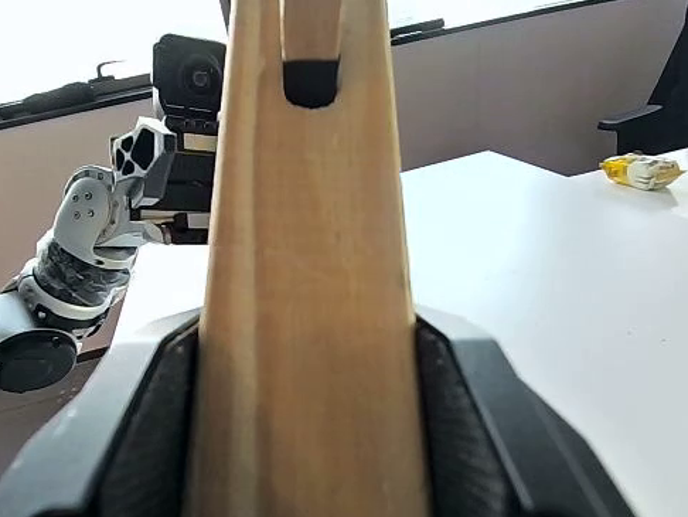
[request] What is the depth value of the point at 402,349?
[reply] The point at 402,349 sits about 7.8 centimetres away.
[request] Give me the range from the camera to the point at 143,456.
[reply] Its depth is about 5.8 centimetres.
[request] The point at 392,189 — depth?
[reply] 9.1 centimetres or so.
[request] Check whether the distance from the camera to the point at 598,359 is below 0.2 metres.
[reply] No
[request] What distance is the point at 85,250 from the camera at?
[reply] The depth is 33.1 centimetres.
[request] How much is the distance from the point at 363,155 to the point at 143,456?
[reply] Best guess: 6.9 centimetres.
